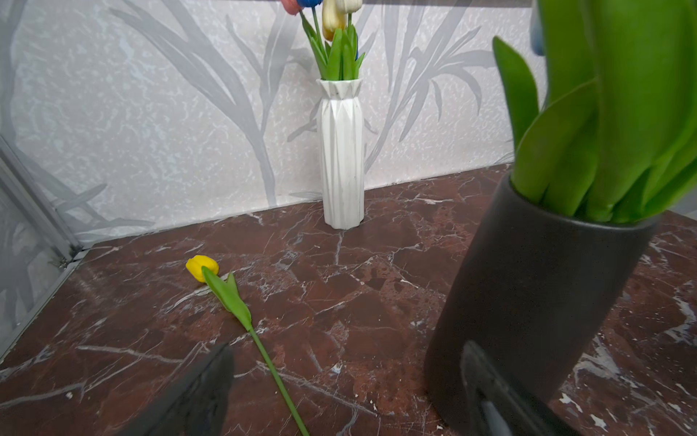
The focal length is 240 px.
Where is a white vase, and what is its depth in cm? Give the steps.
Pixel: (342, 161)
Edge pixels: (339, 81), (344, 229)
Size in the image = sqrt((344 - 339)^2 + (229 - 81)^2) = 148 px
Real size ≈ 23.6 cm
Distance = focal length * real size / size in the image = 240 * 23.6 / 148 = 38.3 cm
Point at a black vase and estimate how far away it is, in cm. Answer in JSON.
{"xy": [545, 268], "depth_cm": 12.5}
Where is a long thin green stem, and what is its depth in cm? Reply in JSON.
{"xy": [262, 350], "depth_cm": 28.6}
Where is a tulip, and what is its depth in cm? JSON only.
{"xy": [332, 17], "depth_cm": 32.8}
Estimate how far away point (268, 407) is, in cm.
24.4
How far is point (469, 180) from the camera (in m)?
0.633
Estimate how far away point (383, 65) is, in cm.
52.9
